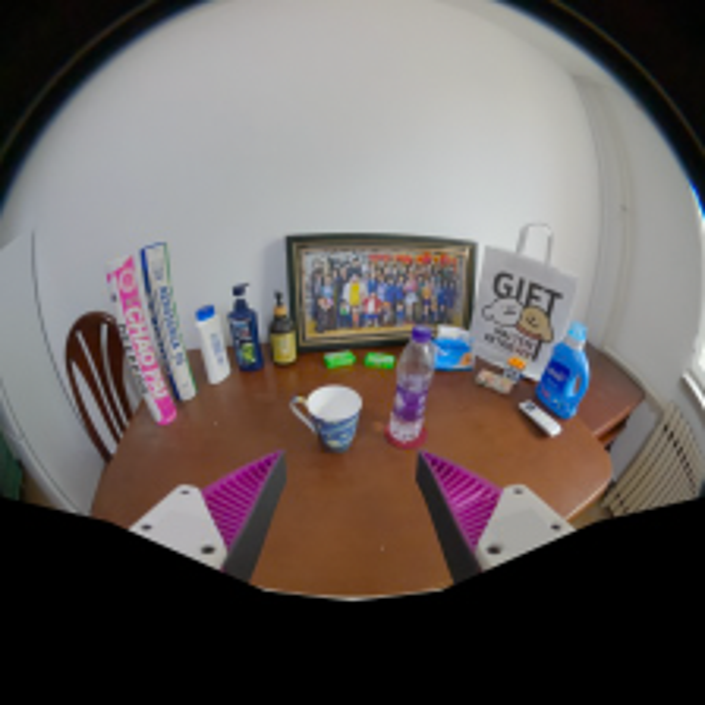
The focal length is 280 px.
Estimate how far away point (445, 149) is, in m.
0.685
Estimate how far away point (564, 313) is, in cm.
57.8
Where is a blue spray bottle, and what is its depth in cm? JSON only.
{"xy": [243, 319], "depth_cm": 65.0}
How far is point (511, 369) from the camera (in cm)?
68.7
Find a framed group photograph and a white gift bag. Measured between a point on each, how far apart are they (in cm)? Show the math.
Framed group photograph: at (344, 291), depth ≈ 79.3 cm
White gift bag: at (524, 303), depth ≈ 66.2 cm
Gap across the image ≈ 50.9 cm
Depth gap = 79.3 − 66.2 = 13.1 cm
Distance = √(gap across the image² + depth gap²) = √(50.9² + 13.1²) = 52.6 cm
